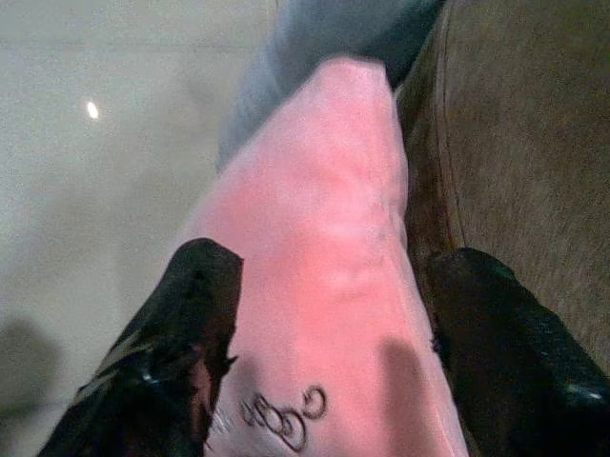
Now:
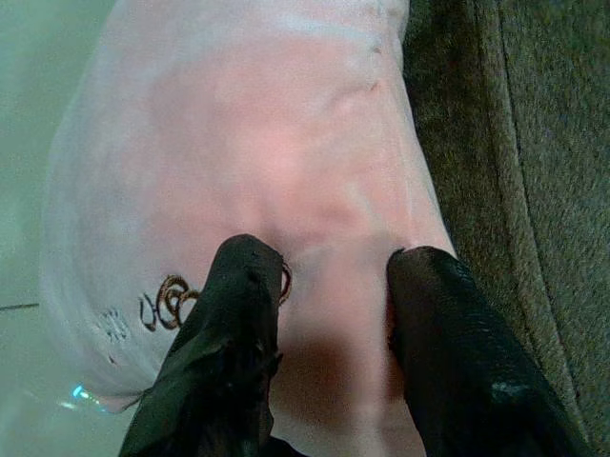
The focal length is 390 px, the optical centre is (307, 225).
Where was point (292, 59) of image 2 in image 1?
[336, 242]
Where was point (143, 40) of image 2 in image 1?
[242, 220]
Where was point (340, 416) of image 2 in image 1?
out of view
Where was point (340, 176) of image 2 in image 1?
[368, 316]
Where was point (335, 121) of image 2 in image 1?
[363, 280]
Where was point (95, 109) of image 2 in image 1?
hidden
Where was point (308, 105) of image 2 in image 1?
[347, 271]
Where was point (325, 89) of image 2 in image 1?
[356, 260]
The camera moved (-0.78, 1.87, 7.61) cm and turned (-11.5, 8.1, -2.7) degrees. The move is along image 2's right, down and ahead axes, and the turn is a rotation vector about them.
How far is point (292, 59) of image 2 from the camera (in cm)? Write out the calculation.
In image 1: (336, 242)
Lens distortion: small
With the camera's turn undone = (336, 242) rotated by (11.5, -8.1, 2.7) degrees = (282, 163)
Disparity in y = 163 - 59 = 104 px
Pixels from centre = 163 - 225 = -62 px
Depth = (focal length * move down - pixels from centre * move ahead) / disparity = (390 * 1.87 - (-62) * 7.61) / 104 = (729.3 - (-471.82)) / 104 = 1201.12 / 104 = 11.5 cm
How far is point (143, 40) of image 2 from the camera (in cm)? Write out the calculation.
In image 1: (242, 220)
Lens distortion: small
With the camera's turn undone = (242, 220) rotated by (11.5, -8.1, 2.7) degrees = (183, 134)
Disparity in y = 134 - 40 = 94 px
Pixels from centre = 134 - 225 = -91 px
Depth = (focal length * move down - pixels from centre * move ahead) / disparity = (390 * 1.87 - (-91) * 7.61) / 94 = (729.3 - (-692.51)) / 94 = 1421.81 / 94 = 15.1 cm
